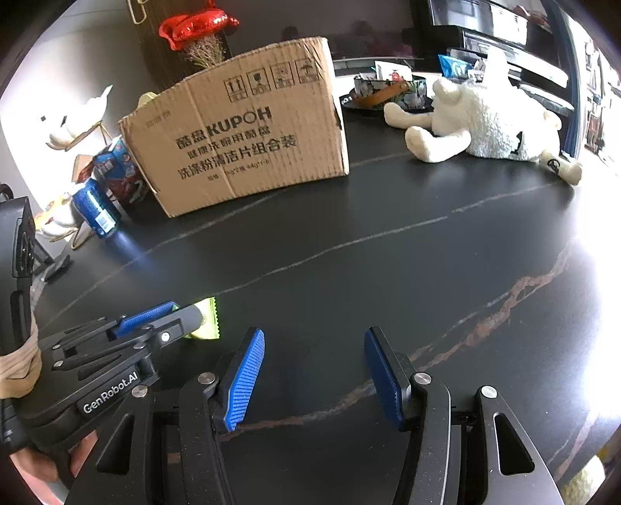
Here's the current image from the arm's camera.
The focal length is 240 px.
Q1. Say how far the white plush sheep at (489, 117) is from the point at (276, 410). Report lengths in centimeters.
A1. 36.2 centimeters

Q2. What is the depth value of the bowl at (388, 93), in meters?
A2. 0.318 meters

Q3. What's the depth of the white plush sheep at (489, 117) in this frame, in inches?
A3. 7.4 inches

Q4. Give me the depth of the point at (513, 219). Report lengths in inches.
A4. 6.7 inches

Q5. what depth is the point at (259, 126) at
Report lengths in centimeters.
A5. 19.1 centimeters

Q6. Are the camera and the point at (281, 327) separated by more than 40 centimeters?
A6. nope

